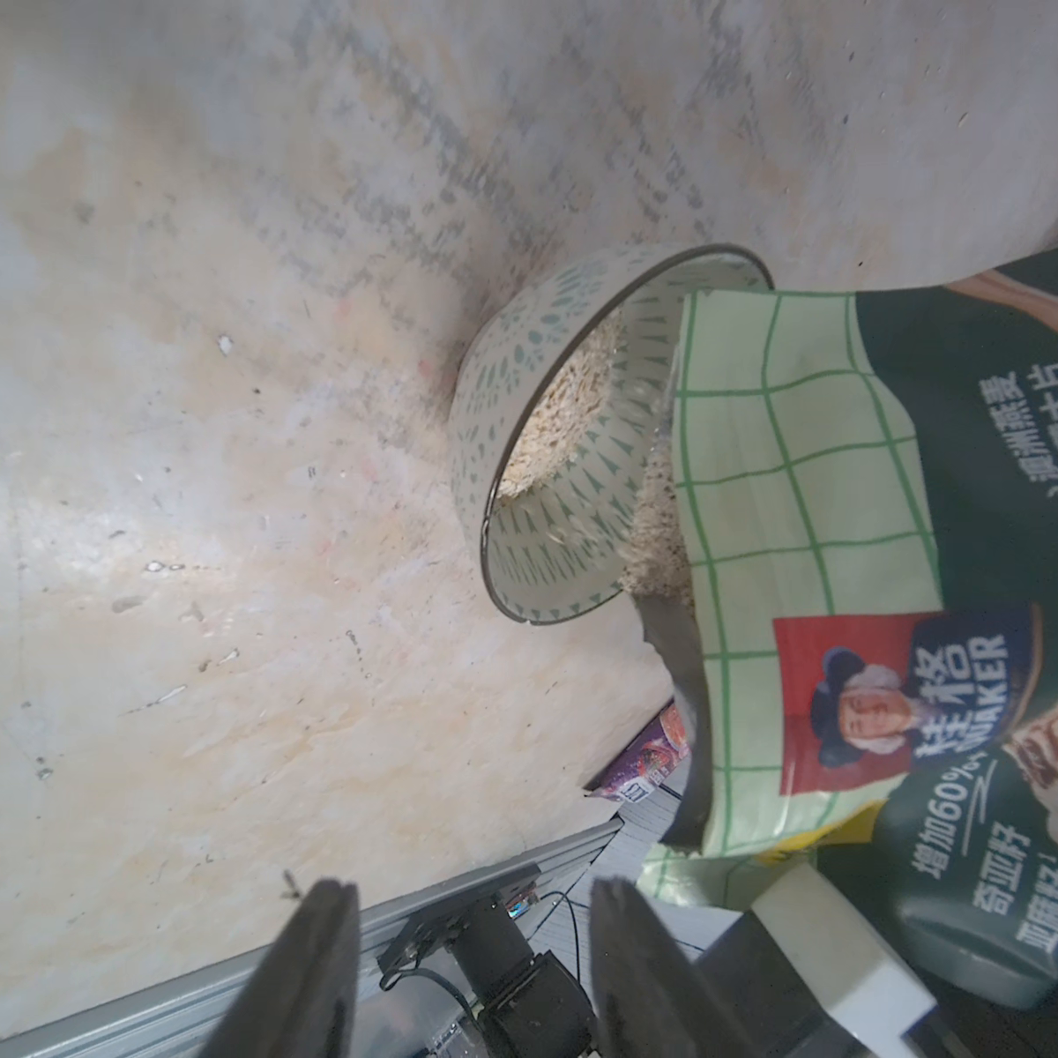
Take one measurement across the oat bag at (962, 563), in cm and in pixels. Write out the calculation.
Actual span ≈ 16.2 cm
Edge pixels: (962, 281), (962, 986)
Span in the image = 986 − 281 = 705 px
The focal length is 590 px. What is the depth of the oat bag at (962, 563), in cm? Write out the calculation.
Distance from the camera = focal length × actual span ÷ span in the image = 590 × 16.2 ÷ 705 = 13.6 cm
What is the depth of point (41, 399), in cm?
13.1
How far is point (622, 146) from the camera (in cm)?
18.3
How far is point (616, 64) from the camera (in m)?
0.166
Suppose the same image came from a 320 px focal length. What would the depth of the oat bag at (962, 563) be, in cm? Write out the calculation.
Distance from the camera = focal length × actual span ÷ span in the image = 320 × 16.2 ÷ 705 = 7.4 cm
